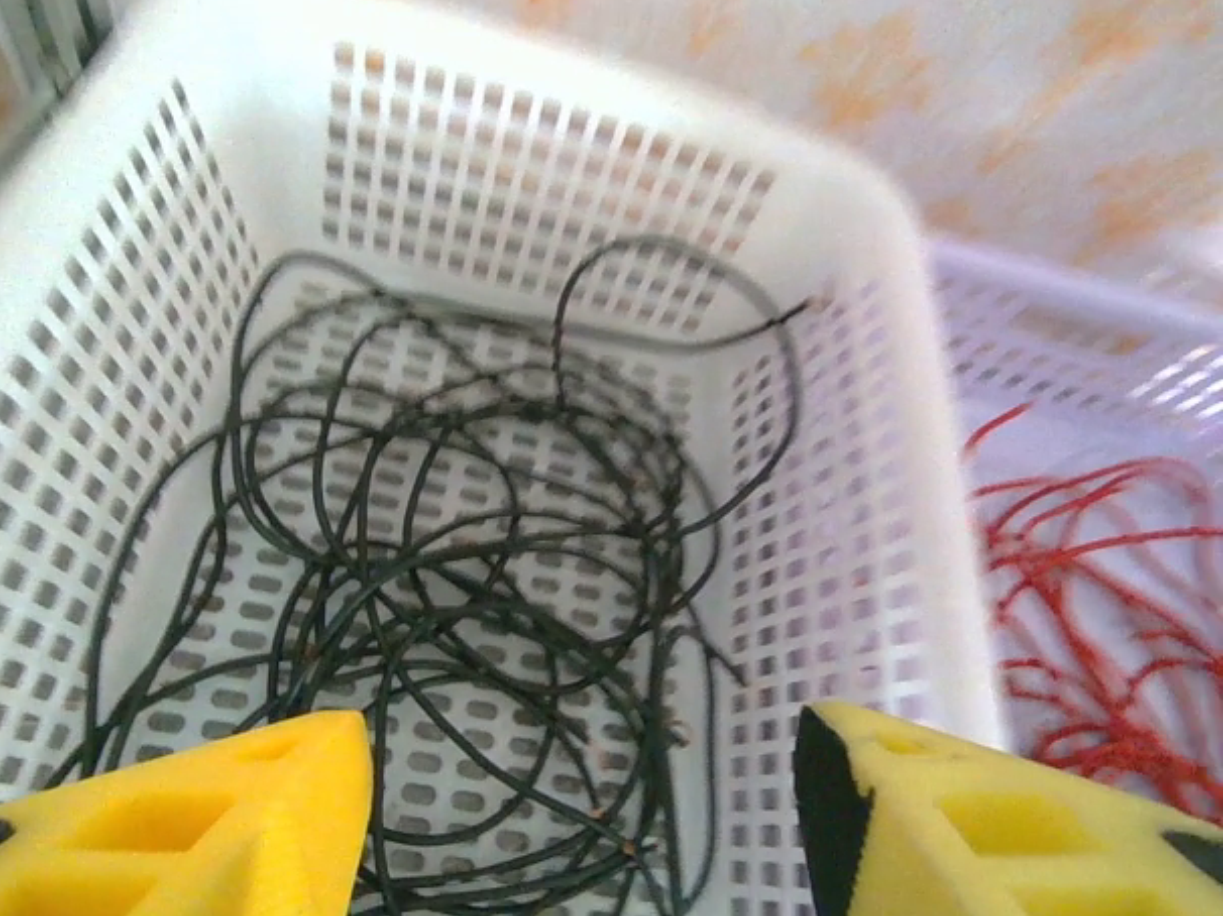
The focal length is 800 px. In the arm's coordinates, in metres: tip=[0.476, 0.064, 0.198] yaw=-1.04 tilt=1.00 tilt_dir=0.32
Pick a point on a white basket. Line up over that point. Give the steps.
White basket: pixel (261, 118)
Going straight down, the gripper lands at: (411, 838)
Gap right in the picture ≈ -0.080 m
Gap up in the picture ≈ 0.220 m
Picture right, in the arm's axes = (cos(yaw), sin(yaw)) = (cos(-1.04), sin(-1.04)) = (0.506, -0.862)
Picture up, in the arm's axes = (-sin(yaw), cos(yaw)) = (0.862, 0.506)
Move = gap right · picture right + gap up · picture up = -0.080 · (0.506, -0.862) + 0.220 · (0.862, 0.506) = (0.149, 0.180) m
Goal = tip + move = (0.476, 0.064) + (0.149, 0.180) = (0.625, 0.244) m
Distance to move = √(0.149² + 0.180²) = 0.234 m
Lined up already (within 0.02 m)? 0.234 ≥ 0.02, so no
